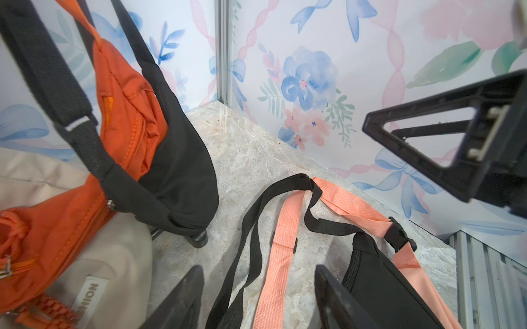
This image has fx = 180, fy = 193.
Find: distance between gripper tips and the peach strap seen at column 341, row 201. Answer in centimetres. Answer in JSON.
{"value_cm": 33.4}
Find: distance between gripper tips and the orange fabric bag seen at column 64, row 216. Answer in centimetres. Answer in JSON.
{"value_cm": 20.9}
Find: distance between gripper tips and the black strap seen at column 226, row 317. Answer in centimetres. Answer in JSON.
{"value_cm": 15.5}
